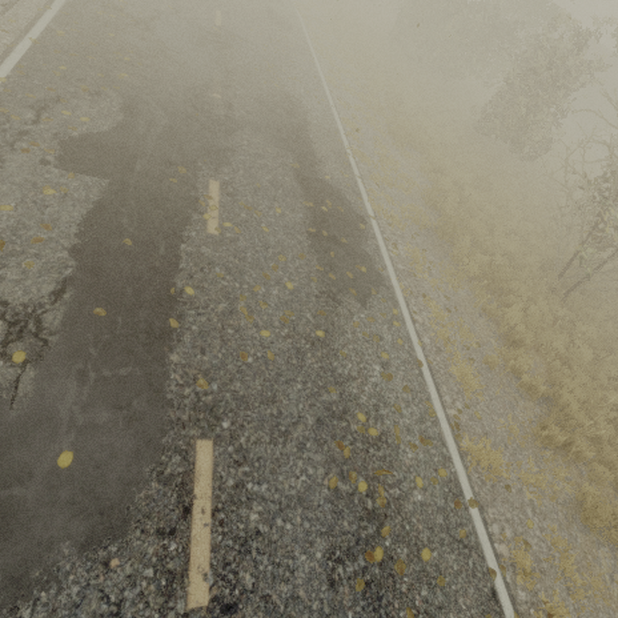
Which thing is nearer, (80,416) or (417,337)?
(80,416)

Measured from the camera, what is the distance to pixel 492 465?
6.57 metres

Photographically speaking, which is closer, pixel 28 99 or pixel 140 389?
pixel 140 389

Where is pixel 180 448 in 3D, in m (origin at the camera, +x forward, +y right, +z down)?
(4.73, -1.33, 1.46)

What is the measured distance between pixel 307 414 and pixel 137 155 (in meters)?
5.42

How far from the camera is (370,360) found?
6.71m

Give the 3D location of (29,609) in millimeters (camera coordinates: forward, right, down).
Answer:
(3581, -2107, 2286)

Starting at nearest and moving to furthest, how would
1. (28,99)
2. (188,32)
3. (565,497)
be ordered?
(565,497) < (28,99) < (188,32)

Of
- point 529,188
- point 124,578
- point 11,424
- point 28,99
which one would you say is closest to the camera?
point 124,578

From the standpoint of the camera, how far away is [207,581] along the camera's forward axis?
13.3ft

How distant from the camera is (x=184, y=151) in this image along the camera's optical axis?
27.1 feet

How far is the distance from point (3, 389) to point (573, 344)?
11.1 metres

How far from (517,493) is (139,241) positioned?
6.82m

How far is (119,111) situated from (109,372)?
5722 mm

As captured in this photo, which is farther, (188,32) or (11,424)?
(188,32)

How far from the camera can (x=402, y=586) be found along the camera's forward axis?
4689 mm

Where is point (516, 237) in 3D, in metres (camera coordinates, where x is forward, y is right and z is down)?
(12.38, 6.35, -2.20)

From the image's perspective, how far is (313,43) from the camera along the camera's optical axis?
1730 centimetres

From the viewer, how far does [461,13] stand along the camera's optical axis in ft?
61.4

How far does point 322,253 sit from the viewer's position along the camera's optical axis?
26.1 feet

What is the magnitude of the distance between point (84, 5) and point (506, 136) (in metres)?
14.6

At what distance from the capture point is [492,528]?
19.0ft

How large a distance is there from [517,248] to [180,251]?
31.0 feet
